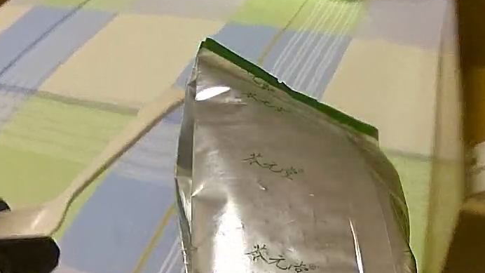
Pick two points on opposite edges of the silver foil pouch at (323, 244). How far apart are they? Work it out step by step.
Physical size ≈ 5.3 cm
Opposite edges: (184, 252), (407, 240)
Size in the image = √((407 − 184)² + (252 − 240)²) = 223 px
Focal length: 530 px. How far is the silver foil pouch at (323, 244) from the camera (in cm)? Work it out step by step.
Depth = focal length × physical size ÷ size in the image = 530 × 5.3 ÷ 223 = 12.6 cm
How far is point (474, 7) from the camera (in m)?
0.471
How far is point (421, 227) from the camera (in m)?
0.370
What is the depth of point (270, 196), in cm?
12.6
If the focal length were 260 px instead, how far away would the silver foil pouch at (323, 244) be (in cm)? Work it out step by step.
Depth = focal length × physical size ÷ size in the image = 260 × 5.3 ÷ 223 = 6.2 cm
